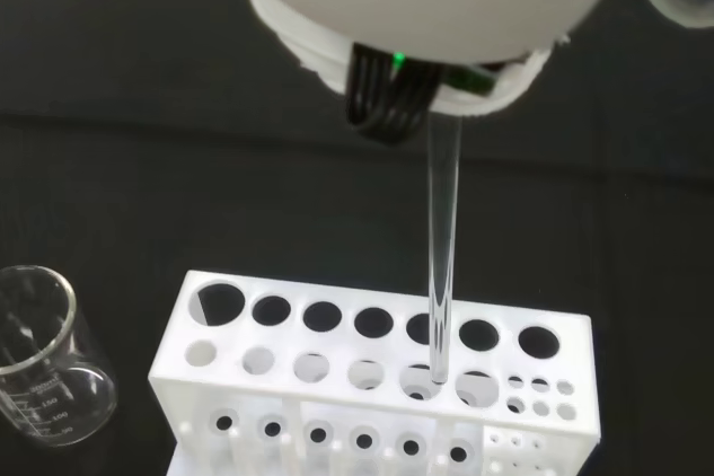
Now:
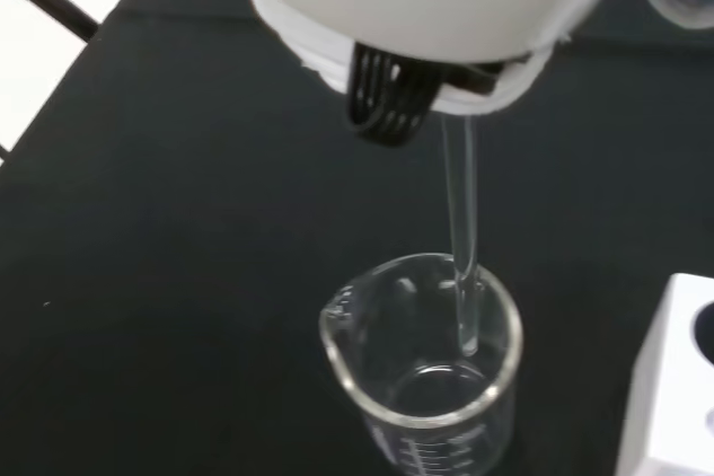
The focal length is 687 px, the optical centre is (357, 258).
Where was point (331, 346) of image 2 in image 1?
out of view
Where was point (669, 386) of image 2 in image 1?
[170, 336]
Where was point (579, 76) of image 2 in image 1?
[205, 156]
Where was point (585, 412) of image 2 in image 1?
hidden
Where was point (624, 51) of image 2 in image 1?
[238, 139]
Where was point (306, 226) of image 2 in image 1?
out of view
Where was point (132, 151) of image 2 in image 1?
out of view
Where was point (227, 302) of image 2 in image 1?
out of view
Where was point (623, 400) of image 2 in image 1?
hidden
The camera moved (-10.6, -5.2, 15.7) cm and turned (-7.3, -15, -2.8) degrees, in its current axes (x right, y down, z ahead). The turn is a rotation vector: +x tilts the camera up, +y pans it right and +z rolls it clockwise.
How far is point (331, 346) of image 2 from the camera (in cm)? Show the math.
Match in image 1: out of view, so can't triangulate
Depth by eye ≈ 25.1 cm
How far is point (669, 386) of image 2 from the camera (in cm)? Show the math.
Match in image 1: (170, 336)
Lens distortion: small
Corrected for the turn = (170, 336) rotated by (7.3, 15, 2.8) degrees = (354, 242)
Disparity in x = 354 - 669 = -315 px
Pixels from centre = 354 - 357 = -3 px
Depth = (focal length * move right - pixels from centre * move ahead) / disparity = (687 * (-10.6) - (-3) * 15.7) / (-315) = (-7282.2 - (-47.1)) / (-315) = -7235.1 / (-315) = 23.0 cm
